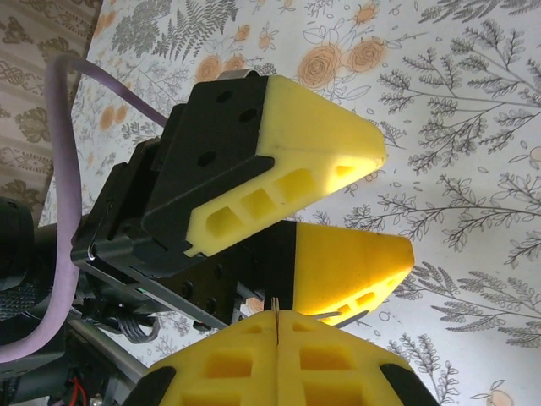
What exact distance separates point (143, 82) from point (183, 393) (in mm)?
472

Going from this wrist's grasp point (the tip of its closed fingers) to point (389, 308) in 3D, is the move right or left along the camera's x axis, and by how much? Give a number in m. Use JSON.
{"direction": "right", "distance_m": 0.073}

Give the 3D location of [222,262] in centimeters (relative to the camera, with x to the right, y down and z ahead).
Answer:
(-2.2, 2.6, 14.4)

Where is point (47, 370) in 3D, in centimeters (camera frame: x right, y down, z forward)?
(-24.9, 18.5, 36.1)

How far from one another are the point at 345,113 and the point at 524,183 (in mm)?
145

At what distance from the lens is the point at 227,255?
0.149 metres

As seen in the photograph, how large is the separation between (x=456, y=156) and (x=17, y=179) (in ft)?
2.328

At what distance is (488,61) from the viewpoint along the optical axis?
0.205 m

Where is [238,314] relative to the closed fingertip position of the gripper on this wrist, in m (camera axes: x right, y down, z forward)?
(-0.017, 0.015, 0.057)

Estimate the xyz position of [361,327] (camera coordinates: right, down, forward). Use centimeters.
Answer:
(5.8, 8.3, 21.7)

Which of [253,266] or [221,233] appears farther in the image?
[253,266]

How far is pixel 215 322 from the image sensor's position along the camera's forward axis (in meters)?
0.133

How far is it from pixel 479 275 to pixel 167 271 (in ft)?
0.568

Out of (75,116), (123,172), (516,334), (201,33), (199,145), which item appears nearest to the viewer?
(199,145)

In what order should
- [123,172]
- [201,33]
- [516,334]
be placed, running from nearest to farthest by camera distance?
1. [123,172]
2. [516,334]
3. [201,33]

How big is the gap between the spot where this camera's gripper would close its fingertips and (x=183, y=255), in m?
0.034

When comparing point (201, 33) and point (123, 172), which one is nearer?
point (123, 172)

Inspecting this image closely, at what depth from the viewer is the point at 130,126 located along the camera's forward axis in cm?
44.8

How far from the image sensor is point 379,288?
0.145 m

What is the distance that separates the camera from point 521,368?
167 mm

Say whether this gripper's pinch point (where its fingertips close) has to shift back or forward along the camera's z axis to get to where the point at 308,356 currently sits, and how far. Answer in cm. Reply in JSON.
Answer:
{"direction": "back", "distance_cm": 2.3}

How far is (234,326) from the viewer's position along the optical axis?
0.263 ft

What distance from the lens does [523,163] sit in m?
0.183

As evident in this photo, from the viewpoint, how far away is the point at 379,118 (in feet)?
0.785

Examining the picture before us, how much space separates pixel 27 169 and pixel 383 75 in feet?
2.159

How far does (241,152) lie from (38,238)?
0.133 metres
